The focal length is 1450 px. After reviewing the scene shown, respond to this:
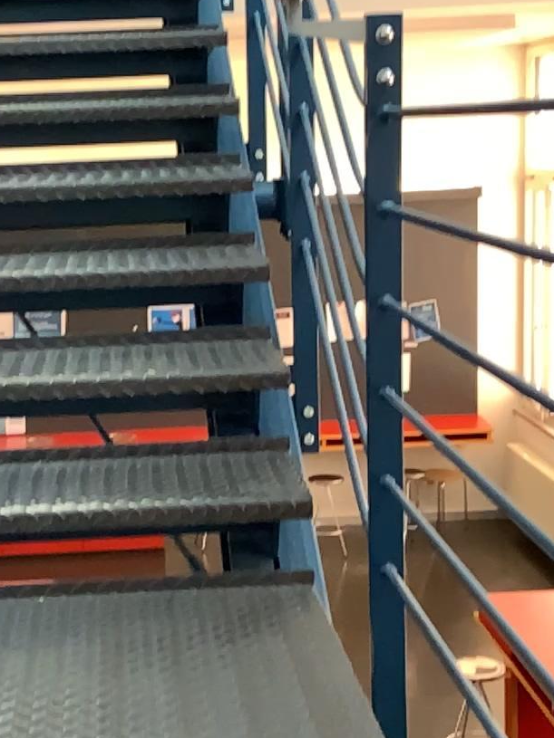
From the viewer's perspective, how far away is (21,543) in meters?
2.47

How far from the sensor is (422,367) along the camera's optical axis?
6.78 feet

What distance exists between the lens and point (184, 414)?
2839 mm

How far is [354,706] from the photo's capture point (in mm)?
2094

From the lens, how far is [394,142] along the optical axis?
6.76ft

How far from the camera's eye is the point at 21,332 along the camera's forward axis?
294 cm

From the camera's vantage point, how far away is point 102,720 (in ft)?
6.39

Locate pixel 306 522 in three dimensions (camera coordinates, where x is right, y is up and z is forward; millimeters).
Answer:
(49, -263, 2486)

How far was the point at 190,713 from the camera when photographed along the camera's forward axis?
1977mm

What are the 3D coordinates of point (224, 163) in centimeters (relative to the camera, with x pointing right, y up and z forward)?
(-13, 49, 348)

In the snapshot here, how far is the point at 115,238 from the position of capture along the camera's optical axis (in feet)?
10.6

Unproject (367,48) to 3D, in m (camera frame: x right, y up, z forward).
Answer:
(0.13, 0.45, 2.06)
